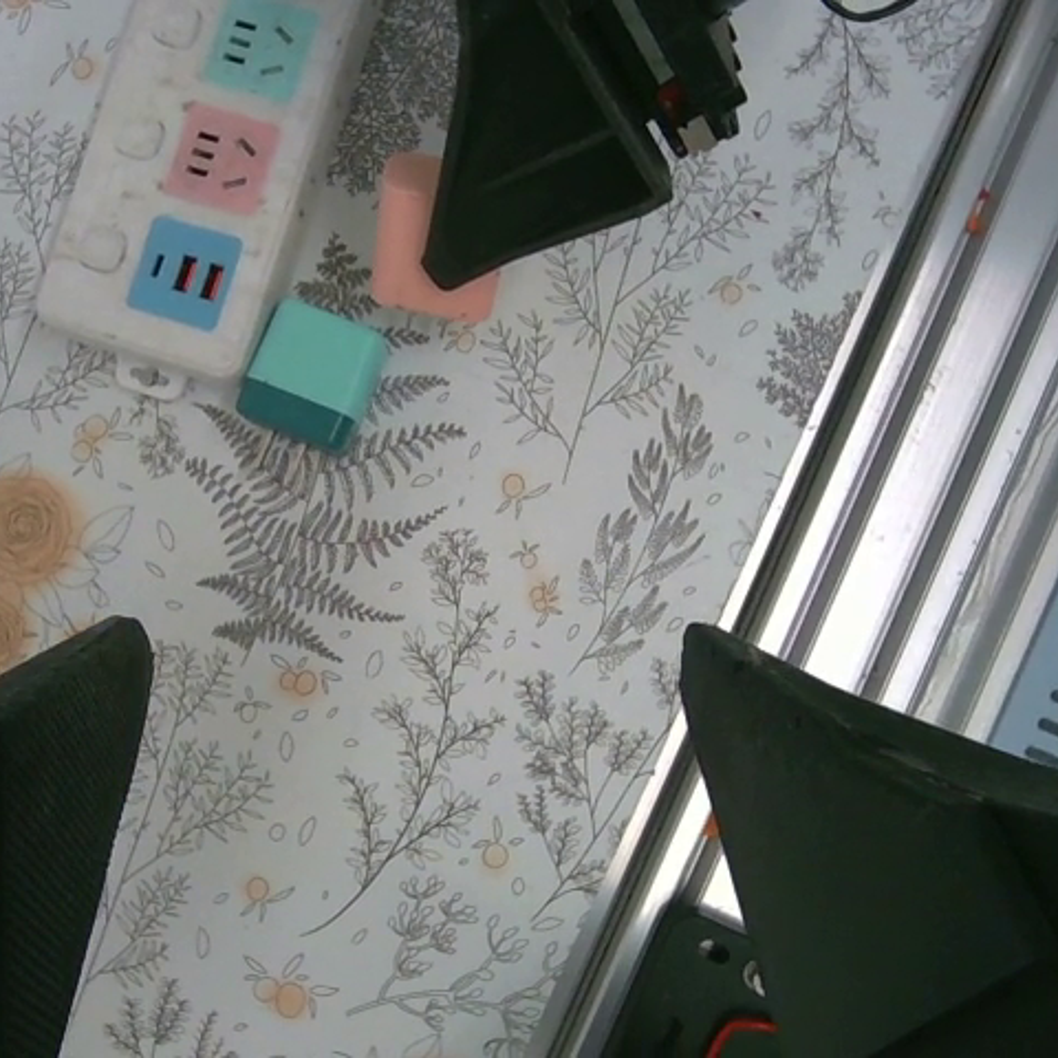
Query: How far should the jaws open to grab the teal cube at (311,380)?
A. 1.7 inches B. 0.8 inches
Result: A. 1.7 inches
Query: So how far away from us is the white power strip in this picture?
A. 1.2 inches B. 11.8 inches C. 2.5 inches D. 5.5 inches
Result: B. 11.8 inches
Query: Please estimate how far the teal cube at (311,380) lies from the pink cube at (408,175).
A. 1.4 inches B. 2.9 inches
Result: B. 2.9 inches
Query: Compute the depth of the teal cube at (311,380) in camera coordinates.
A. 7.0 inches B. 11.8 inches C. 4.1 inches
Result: B. 11.8 inches
